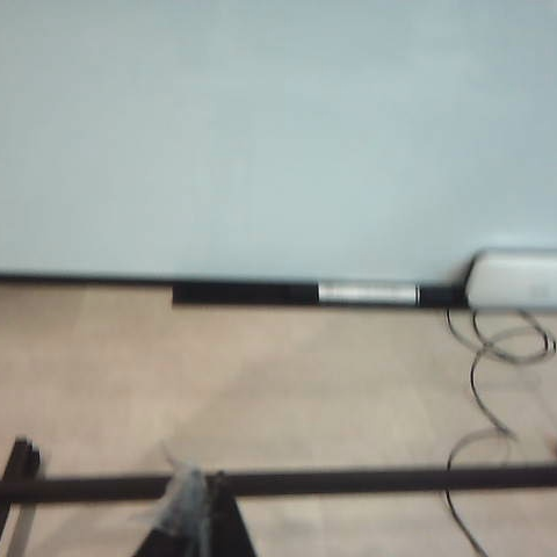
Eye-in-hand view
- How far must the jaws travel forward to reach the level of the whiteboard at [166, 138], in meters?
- 0.391 m more.
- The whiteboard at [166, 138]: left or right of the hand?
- From what I can see, left.
